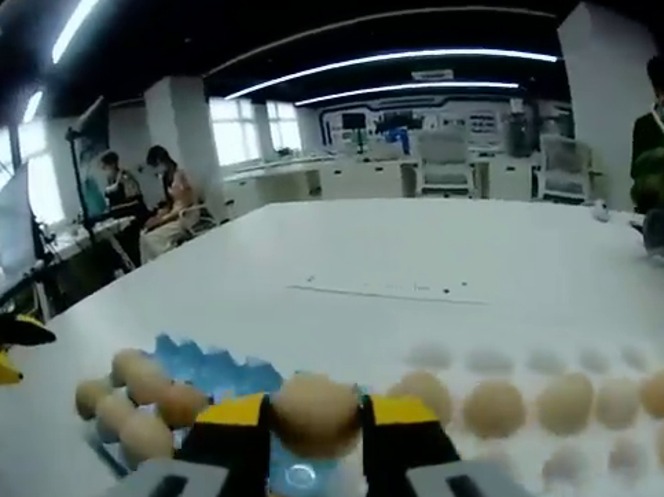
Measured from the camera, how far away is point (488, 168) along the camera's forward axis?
81.77 inches

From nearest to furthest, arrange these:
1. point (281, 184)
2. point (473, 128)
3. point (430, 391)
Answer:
1. point (430, 391)
2. point (281, 184)
3. point (473, 128)

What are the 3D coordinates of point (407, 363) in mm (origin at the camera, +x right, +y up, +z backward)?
(70, -104, -244)

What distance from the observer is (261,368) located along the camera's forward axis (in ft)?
0.71

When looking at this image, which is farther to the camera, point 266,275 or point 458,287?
point 266,275

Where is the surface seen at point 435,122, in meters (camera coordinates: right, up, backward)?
(2.284, 2.777, -5.644)

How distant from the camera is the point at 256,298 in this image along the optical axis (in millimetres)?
398

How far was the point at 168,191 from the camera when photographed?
2.04 metres

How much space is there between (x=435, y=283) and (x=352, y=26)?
4014mm

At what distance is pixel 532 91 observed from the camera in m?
4.25

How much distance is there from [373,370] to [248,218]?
780mm

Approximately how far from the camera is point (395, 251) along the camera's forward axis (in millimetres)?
498

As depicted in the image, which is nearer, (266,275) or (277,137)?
(266,275)

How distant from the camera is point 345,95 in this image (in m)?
5.87

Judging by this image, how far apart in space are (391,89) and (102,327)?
22.275 ft

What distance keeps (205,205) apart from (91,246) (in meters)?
1.05

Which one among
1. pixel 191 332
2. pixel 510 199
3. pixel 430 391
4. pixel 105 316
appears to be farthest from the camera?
pixel 510 199

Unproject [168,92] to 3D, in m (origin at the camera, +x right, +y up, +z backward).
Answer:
(-2.303, 2.286, -3.213)

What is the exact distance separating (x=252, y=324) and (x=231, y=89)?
19.230ft

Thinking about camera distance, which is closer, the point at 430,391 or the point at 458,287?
the point at 430,391

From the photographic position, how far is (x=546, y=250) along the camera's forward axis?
0.42 metres

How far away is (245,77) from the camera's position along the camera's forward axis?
4492 mm

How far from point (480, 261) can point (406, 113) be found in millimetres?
5330
